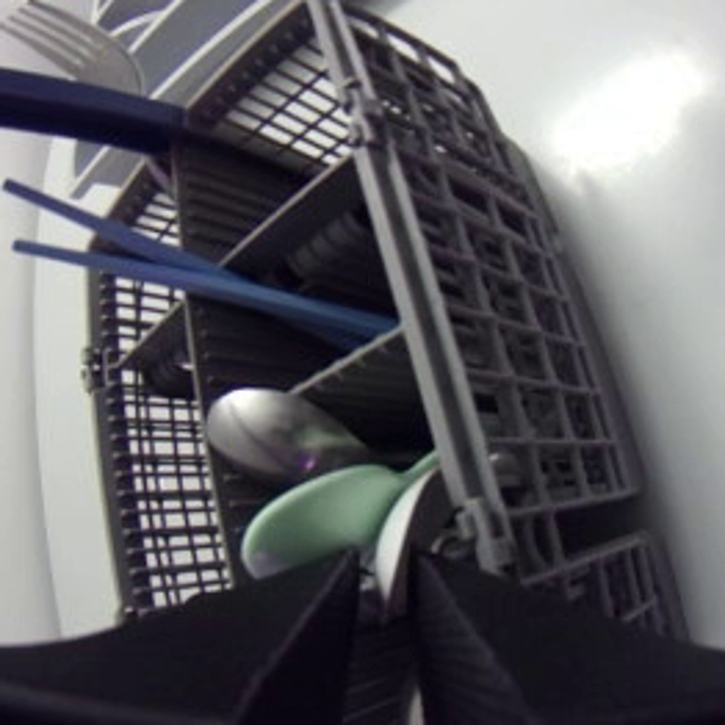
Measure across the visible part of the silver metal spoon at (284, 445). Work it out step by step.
Actual span ≈ 2.3 cm
Edge pixels: (262, 479), (312, 406)
Apparent span = √((312 - 262)² + (479 - 406)²) = 88 px
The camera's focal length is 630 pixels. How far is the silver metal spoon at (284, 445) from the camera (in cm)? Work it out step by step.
Depth = focal length · actual span / apparent span = 630 · 2.3 / 88 = 16.5 cm
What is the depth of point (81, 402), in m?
0.516
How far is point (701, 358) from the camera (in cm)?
19.0
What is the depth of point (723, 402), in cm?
18.4
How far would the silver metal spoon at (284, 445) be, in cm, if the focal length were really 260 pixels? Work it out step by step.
Depth = focal length · actual span / apparent span = 260 · 2.3 / 88 = 6.8 cm
